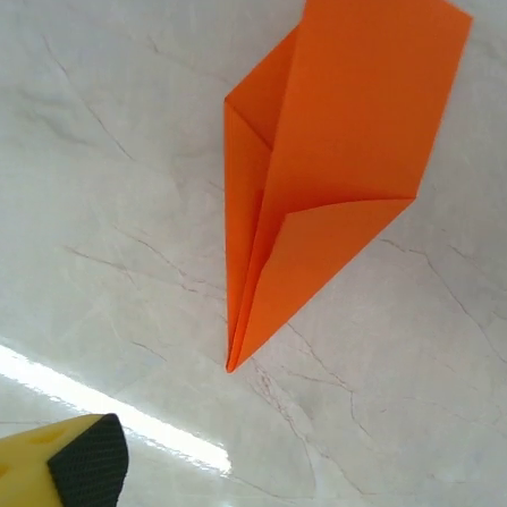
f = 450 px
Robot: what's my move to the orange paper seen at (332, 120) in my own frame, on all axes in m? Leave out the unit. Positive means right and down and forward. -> 0.005, -0.040, 0.163
